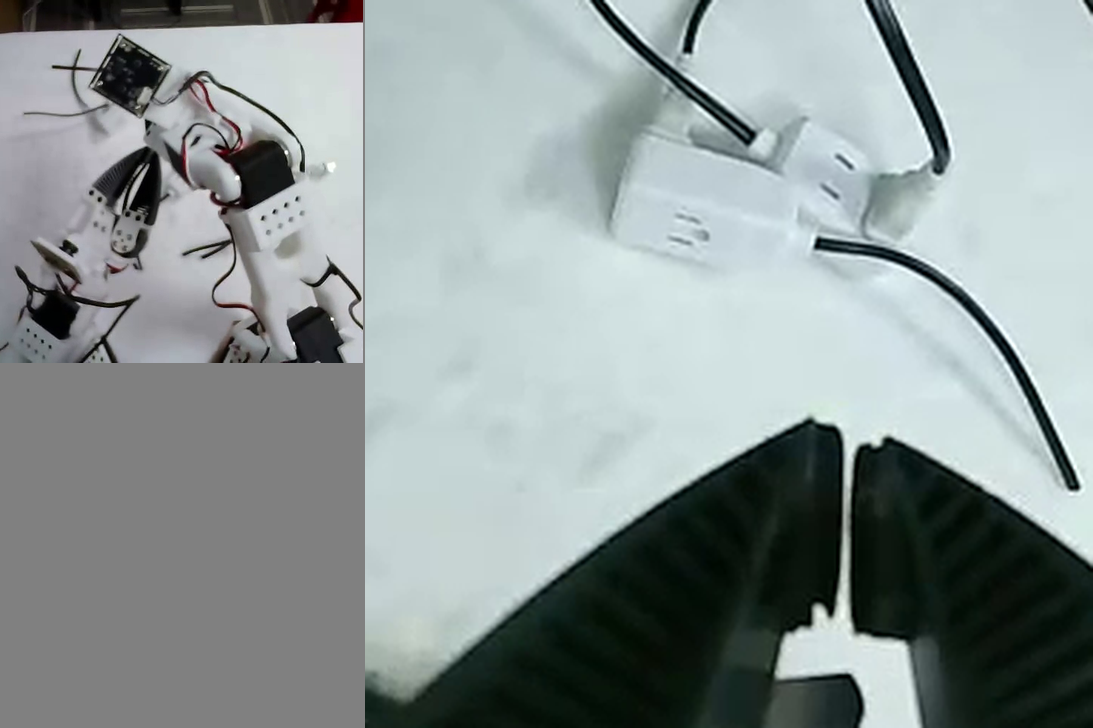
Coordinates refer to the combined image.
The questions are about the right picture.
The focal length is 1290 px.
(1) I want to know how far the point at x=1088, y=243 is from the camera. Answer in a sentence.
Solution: The point at x=1088, y=243 has a depth from the camera of 47.2cm.
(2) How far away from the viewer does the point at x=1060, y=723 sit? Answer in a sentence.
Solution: In this image, the depth of the point at x=1060, y=723 is roughly 9.0cm.
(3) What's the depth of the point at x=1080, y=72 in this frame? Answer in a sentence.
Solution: The range from the camera to the point at x=1080, y=72 is 49.6cm.
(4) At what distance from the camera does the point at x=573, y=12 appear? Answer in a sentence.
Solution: The depth of the point at x=573, y=12 is 41.7cm.
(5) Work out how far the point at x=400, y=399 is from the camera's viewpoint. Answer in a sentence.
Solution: The point at x=400, y=399 lies at roughly 36.2cm from the camera.
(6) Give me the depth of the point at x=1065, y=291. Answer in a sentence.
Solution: The camera is separated from the point at x=1065, y=291 by 46.1cm.
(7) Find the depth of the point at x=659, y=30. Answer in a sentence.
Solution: The point at x=659, y=30 sits 42.6cm from the camera.
